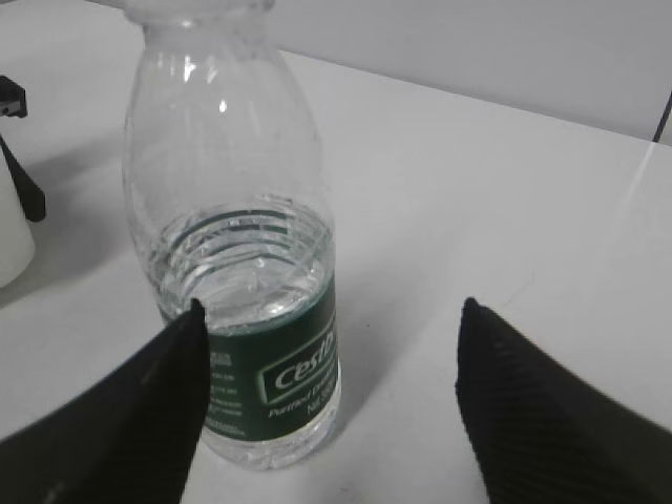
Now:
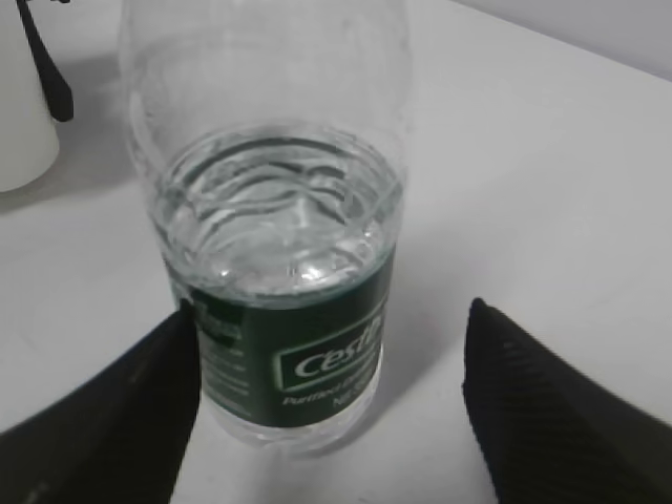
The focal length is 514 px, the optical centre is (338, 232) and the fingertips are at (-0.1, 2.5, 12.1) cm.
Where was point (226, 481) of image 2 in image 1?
[229, 499]
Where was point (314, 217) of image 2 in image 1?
[270, 264]
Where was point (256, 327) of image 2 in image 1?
[241, 351]
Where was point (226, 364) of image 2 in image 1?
[221, 391]
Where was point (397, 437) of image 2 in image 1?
[364, 438]
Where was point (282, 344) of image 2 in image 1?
[263, 363]
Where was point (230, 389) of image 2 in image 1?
[226, 413]
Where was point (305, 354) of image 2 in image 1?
[280, 368]
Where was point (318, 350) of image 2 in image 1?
[290, 363]
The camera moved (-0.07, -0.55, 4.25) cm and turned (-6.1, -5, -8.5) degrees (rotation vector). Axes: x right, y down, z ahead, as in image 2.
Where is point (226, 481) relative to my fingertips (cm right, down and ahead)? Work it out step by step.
In image 1: (229, 499)
Lens distortion: small
With the camera's turn undone = (229, 499) rotated by (6.1, 5, 8.5) degrees = (247, 415)
Disparity in y = 415 − 481 = -66 px
Pixels from centre = 415 − 232 = 183 px
Depth = (focal length × move down − pixels from centre × move ahead) / disparity = (514 × (-0.55) − 183 × 4.25) / (-66) = (-282.7 − 777.75) / (-66) = -1060.45 / (-66) = 16.1 cm
Right of the camera = (x − centre x) × depth / focal length = (226 − 338) × 16.1 / 514 = -3.5 cm
Down from the camera = (y − centre y) × depth / focal length = (481 − 232) × 16.1 / 514 = 7.8 cm
From the fingertips = (right, down, depth) − fingertips = (-3.5, 7.8, 16.1) − (-0.1, 2.5, 12.1) = (-3.4, 5.3, 4.0) cm
If I closed now, would that point be between the fingertips? no
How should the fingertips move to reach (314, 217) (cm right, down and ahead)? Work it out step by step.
In image 1: (270, 264)
Lens distortion: small, but the point shifts too little to triangulate reliably
Depth by eye ≈ 12.8 cm
Right of the camera = (x − centre x) × depth / focal length = (314 − 338) × 12.8 / 514 = -0.6 cm
Down from the camera = (y − centre y) × depth / focal length = (217 − 232) × 12.8 / 514 = -0.4 cm
From the fingertips = (right, down, depth) − fingertips = (-0.6, -0.4, 12.8) − (-0.1, 2.5, 12.1) = (-0.5, -2.9, 0.7) cm
If I closed now, would that point be between the fingertips? no
